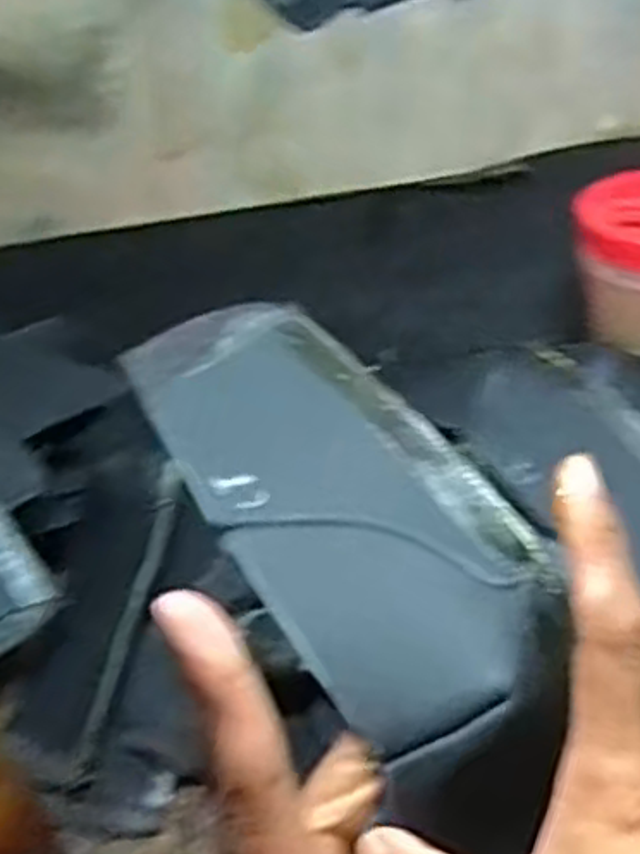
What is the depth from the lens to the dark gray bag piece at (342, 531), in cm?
32.8
